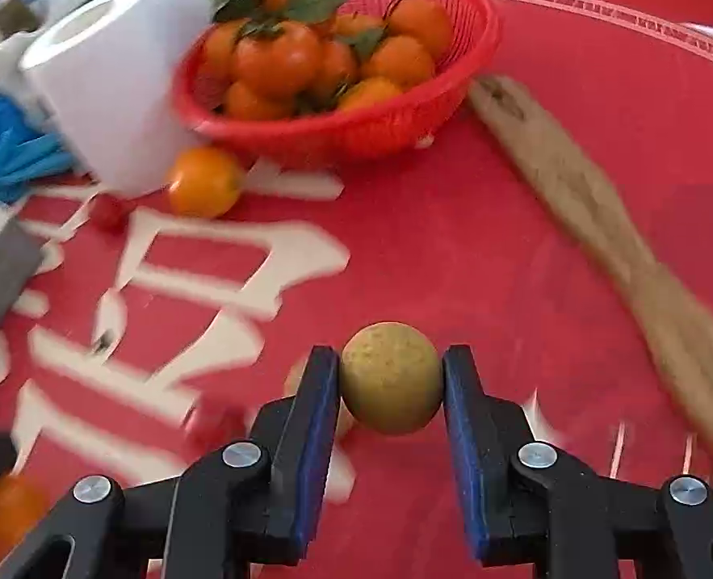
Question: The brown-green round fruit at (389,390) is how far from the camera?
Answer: 4.3 inches

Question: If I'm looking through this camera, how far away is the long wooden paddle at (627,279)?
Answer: 6.5 inches

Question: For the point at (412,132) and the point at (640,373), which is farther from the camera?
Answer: the point at (412,132)

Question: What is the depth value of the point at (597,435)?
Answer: 5.7 inches

